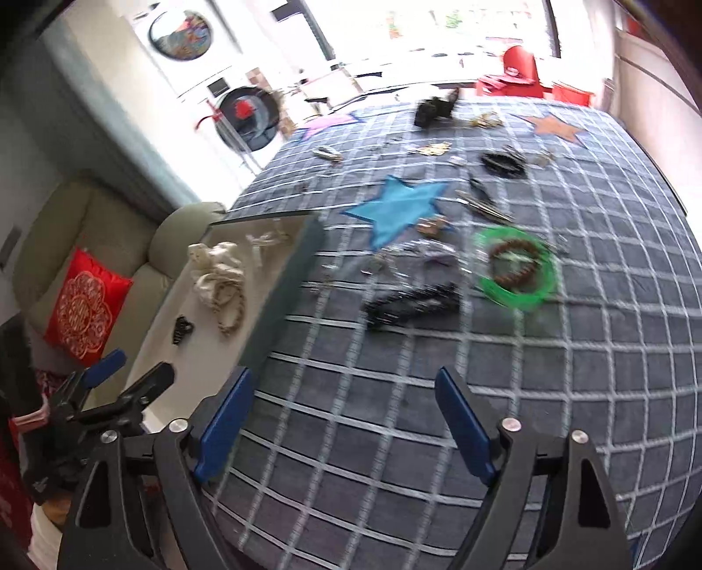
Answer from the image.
length estimate for the black beaded hair clip at <430, 299> - 7.8 centimeters
the black beaded hair clip at <430, 299> grip opening - 2.2 centimeters
the black beaded hair clip at <430, 299> camera depth - 20.8 centimeters
Euclidean distance the black beaded hair clip at <430, 299> to the grey checked cloth at <347, 472> - 14.7 centimeters
